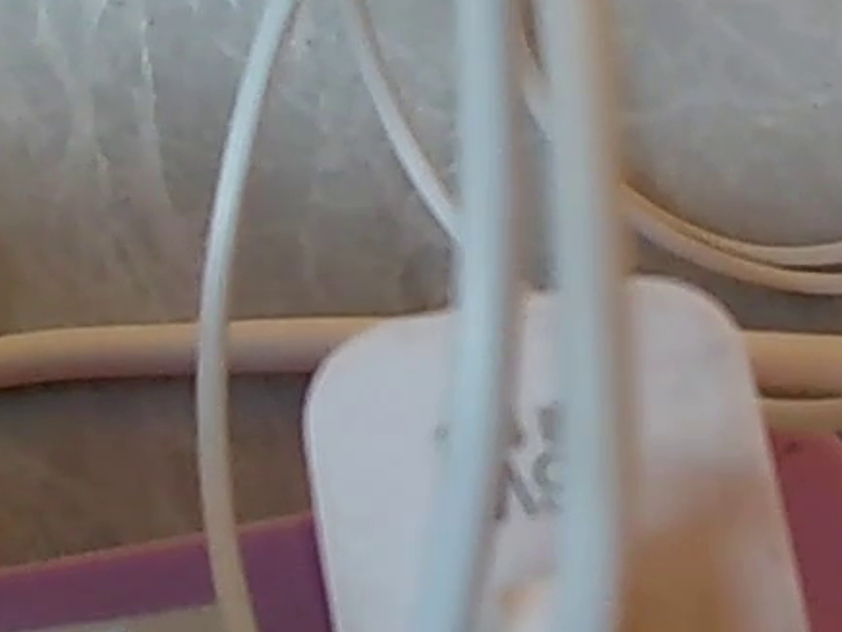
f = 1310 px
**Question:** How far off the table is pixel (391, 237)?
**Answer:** 0.0 cm.

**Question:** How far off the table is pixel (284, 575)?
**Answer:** 3.4 cm.

